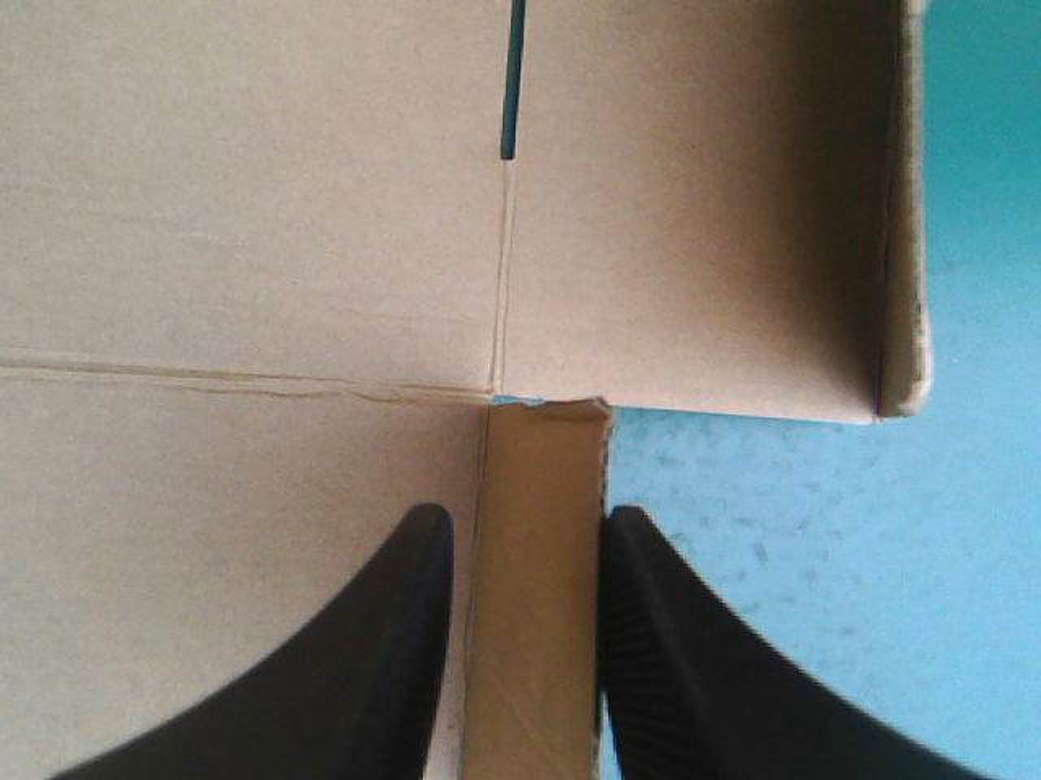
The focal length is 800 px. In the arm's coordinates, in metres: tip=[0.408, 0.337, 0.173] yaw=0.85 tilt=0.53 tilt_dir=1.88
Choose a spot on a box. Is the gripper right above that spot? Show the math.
Box: pixel (283, 272)
Where the gripper would land: (431, 507)
Gap right in the image ≈ -0.037 m
Gap up in the image ≈ 0.056 m
Image right, in the arm's axes = (cos(yaw), sin(yaw)) = (cos(0.85), sin(0.85)) = (0.660, 0.751)
Image up, in the arm's axes = (-sin(yaw), cos(yaw)) = (-0.751, 0.660)
Move = gap right × image right + gap up × image up = -0.037 × (0.660, 0.751) + 0.056 × (-0.751, 0.660) = (-0.066, 0.009) m
Target = tip + move = (0.408, 0.337) + (-0.066, 0.009) = (0.342, 0.346) m
Length of the move = √((-0.066)² + 0.009²) = 0.067 m
Lined up (within 0.02 m)? 0.067 ≥ 0.02, so no
